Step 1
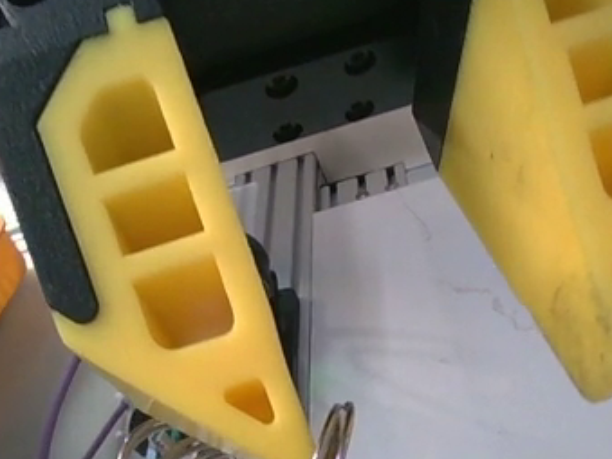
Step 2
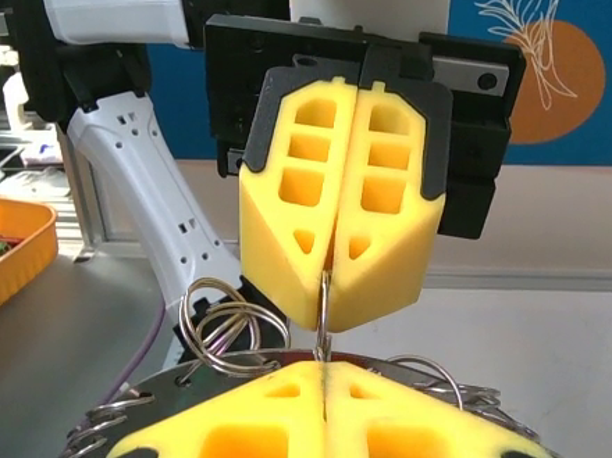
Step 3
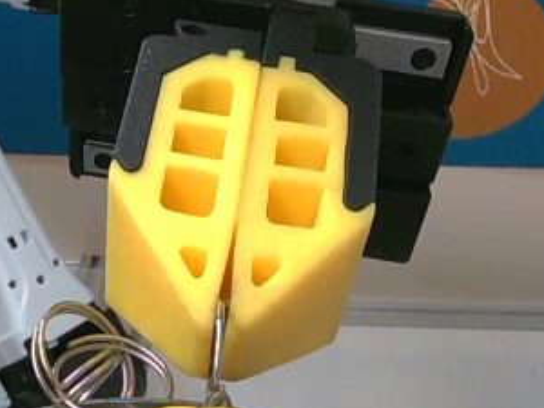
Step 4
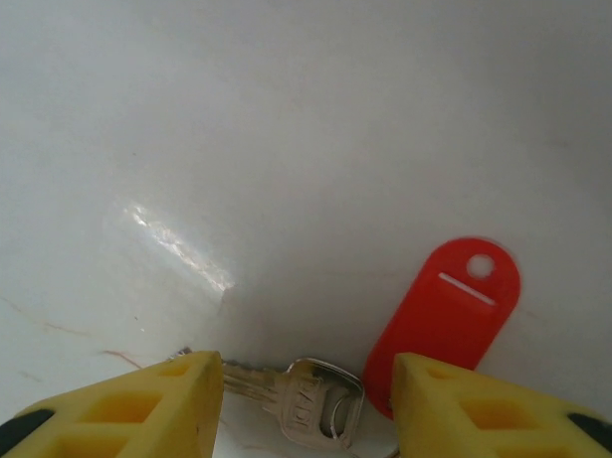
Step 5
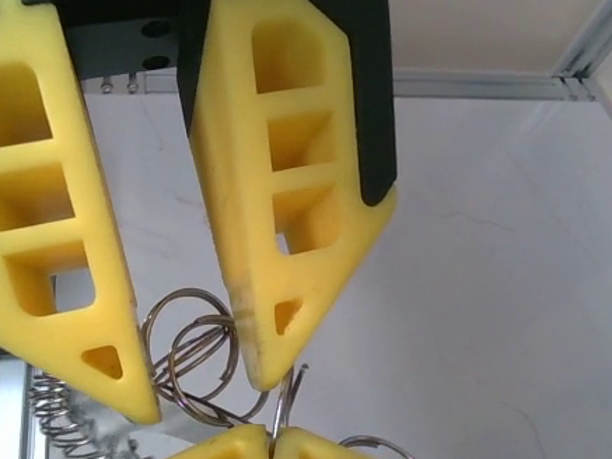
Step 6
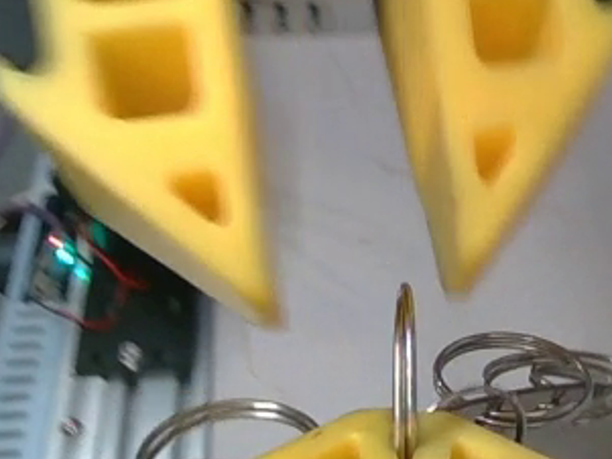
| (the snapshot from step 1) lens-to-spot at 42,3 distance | 3.8 inches |
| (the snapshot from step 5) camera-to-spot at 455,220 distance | 24.2 inches |
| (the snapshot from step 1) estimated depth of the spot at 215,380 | 3.4 inches |
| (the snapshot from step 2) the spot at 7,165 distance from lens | 40.0 inches |
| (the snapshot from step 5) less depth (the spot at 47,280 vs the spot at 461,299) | the spot at 47,280 |
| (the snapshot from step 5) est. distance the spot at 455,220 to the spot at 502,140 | 6.2 inches |
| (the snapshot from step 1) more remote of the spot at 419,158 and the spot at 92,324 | the spot at 419,158 |
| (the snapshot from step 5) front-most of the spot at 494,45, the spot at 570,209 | the spot at 570,209 |
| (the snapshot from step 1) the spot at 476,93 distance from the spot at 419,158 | 23.7 inches |
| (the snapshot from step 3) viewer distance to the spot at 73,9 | 6.6 inches |
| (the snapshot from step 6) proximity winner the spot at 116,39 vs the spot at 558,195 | the spot at 116,39 |
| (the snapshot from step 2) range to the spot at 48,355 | 23.9 inches |
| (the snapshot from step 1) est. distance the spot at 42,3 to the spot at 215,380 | 2.2 inches |
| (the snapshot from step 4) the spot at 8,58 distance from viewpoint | 4.3 inches |
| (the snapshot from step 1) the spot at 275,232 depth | 26.2 inches |
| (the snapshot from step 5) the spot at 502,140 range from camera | 27.8 inches |
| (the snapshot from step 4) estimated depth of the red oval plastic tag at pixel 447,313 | 3.6 inches |
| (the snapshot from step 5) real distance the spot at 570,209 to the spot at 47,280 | 26.5 inches |
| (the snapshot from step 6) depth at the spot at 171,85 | 3.8 inches |
